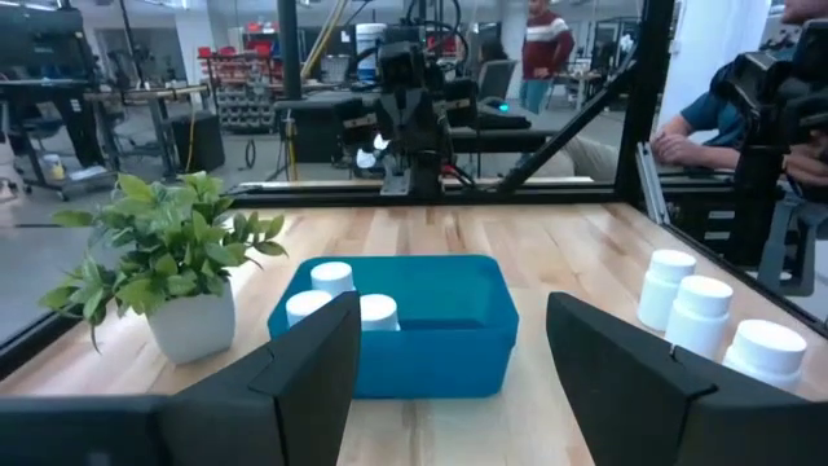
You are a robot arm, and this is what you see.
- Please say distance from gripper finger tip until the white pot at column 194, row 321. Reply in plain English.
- My estimate: 31.9 centimetres.
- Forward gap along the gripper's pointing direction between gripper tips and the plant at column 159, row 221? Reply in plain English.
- About 20.3 centimetres along the axis.
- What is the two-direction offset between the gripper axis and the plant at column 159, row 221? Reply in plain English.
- Go 20.6 centimetres left and 4.2 centimetres down.
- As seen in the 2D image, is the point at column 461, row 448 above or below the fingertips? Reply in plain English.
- In the 2D image, the point at column 461, row 448 is below the fingertips.
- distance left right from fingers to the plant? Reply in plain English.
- 20.6 centimetres left, approximately.
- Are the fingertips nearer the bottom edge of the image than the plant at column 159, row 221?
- Yes.
